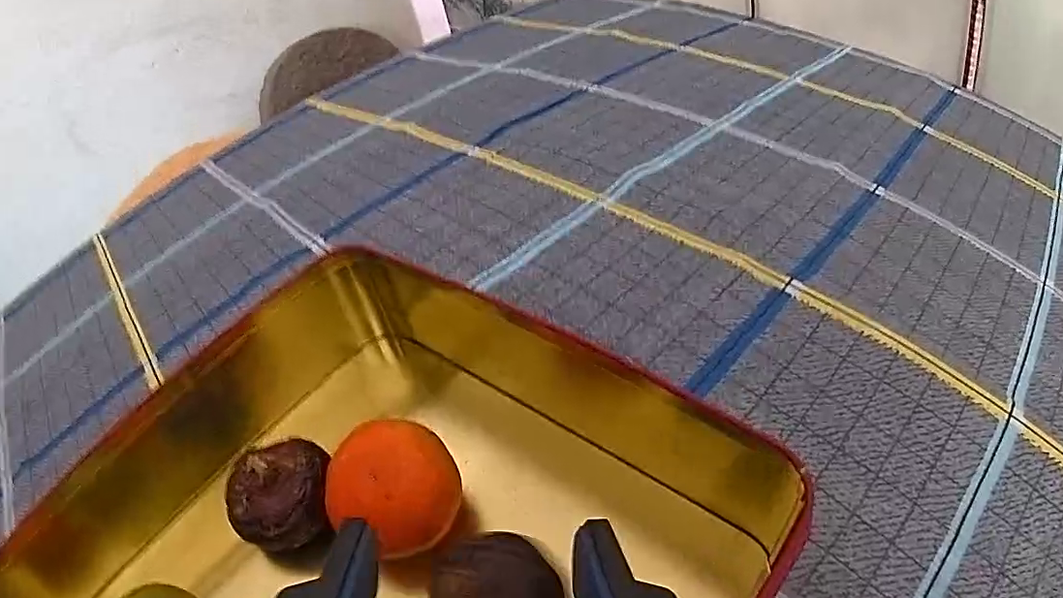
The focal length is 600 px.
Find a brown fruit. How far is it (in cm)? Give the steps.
Position in the image: (275, 491)
Endpoints: (277, 442), (277, 550)
Size in the image = 550 - 442 = 108 px
True size ≈ 3.4 cm
Depth = focal length * true size / size in the image = 600 * 3.4 / 108 = 18.9 cm
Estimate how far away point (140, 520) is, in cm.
19.2
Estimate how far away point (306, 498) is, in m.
0.18
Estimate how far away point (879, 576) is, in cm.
13.6
